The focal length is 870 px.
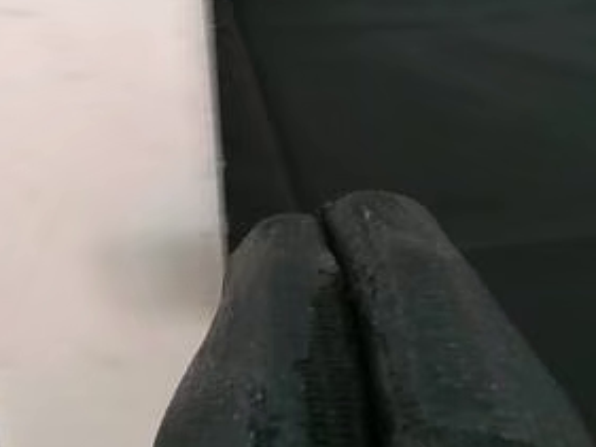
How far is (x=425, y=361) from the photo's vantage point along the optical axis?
0.066 metres

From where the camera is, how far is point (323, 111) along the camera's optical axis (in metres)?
0.405

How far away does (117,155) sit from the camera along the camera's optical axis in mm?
114

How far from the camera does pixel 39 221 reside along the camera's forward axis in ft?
0.393

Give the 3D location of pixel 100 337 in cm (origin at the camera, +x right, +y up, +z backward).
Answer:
(-3.0, -1.7, -13.0)

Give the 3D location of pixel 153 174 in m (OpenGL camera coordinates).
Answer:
(-0.020, 0.007, -0.115)

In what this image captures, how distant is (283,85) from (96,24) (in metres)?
0.323

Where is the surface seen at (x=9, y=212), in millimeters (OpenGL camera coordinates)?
(-41, 2, -120)

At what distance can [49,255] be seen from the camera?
12.3 centimetres

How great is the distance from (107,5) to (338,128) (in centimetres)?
29.1

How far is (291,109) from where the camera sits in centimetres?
40.6

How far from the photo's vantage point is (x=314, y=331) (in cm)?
7.0

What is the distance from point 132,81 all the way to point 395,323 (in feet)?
0.185

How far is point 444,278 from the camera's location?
0.248 ft

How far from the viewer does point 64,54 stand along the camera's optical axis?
0.108 m

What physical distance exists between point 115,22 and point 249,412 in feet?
0.202
